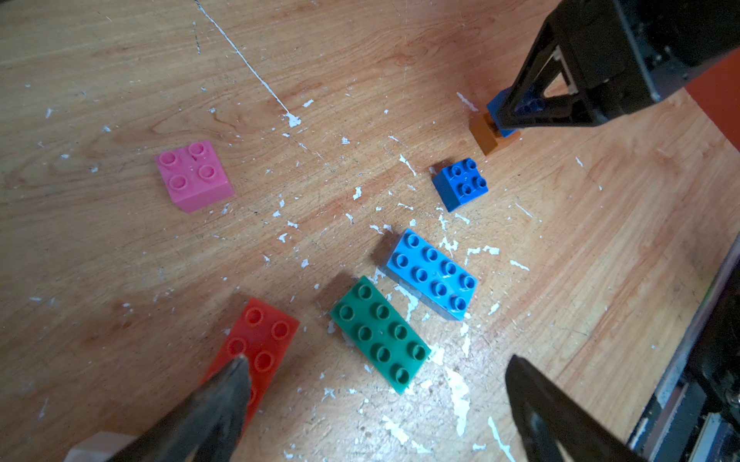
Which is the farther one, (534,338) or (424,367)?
(534,338)

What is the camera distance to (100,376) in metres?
0.138

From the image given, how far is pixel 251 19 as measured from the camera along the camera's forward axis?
0.744 ft

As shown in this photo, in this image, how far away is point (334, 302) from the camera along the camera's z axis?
179 millimetres

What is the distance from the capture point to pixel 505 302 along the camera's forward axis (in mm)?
213

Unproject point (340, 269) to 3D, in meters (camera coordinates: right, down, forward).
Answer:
(-0.024, 0.030, 0.186)

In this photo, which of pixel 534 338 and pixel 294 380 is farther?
pixel 534 338

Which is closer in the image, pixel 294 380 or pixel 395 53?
pixel 294 380

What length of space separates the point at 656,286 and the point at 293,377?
1.150 feet

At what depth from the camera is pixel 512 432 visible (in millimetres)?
185

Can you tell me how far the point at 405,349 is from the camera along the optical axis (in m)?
0.163

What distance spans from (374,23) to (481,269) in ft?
0.812

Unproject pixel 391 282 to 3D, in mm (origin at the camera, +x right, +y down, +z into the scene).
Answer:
(13, 40, 193)

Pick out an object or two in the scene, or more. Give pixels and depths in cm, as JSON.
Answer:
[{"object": "white brick", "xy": [99, 447], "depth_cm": 12.1}, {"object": "pink square", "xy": [194, 174], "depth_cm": 16.2}]

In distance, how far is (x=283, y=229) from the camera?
0.184 m

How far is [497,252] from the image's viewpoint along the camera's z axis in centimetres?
22.4

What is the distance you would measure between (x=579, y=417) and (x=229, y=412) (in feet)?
0.335

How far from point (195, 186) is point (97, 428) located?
12.6 centimetres
